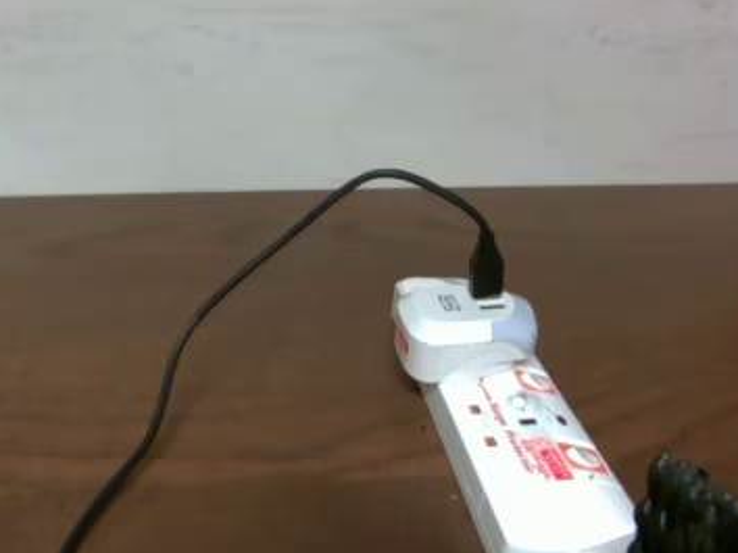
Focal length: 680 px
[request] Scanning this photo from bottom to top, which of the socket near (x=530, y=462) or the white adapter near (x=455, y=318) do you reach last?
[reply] the white adapter
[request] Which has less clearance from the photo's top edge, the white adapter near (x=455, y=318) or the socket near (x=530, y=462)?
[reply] the white adapter
